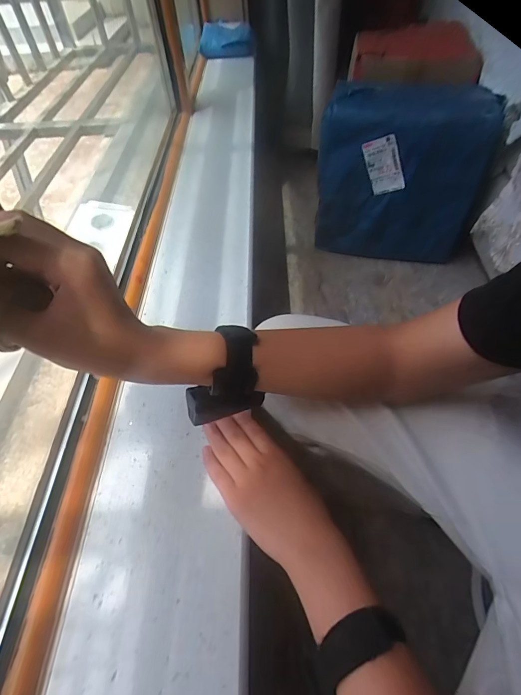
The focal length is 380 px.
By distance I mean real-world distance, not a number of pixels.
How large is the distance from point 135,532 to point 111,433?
4.34 inches

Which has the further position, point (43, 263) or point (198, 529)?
point (198, 529)

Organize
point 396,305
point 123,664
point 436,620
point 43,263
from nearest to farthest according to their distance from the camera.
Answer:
point 43,263
point 123,664
point 436,620
point 396,305

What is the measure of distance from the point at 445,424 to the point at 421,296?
0.715 metres

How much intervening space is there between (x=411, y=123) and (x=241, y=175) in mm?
391

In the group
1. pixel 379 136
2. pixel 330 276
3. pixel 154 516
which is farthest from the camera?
pixel 330 276

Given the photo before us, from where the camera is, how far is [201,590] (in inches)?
12.50

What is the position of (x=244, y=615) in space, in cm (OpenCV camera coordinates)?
(-1.3, 22.0, 30.9)

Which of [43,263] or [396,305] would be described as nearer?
[43,263]

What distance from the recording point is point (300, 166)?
142.6 centimetres

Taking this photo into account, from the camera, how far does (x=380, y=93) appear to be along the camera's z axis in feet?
2.759

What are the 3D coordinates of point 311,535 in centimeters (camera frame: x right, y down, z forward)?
(4.1, 15.1, 30.2)

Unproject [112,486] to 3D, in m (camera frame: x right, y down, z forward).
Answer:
(-0.148, 0.139, 0.376)

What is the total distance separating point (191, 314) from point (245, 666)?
38.5cm

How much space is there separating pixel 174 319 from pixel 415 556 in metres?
0.580

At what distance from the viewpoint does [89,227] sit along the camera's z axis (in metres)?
0.625

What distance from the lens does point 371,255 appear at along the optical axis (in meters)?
1.077

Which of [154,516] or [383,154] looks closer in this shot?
[154,516]

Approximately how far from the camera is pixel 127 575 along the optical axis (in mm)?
327

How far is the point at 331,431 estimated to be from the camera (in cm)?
40.9

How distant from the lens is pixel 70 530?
344mm

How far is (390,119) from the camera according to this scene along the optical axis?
834mm

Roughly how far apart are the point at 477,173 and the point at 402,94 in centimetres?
24.8
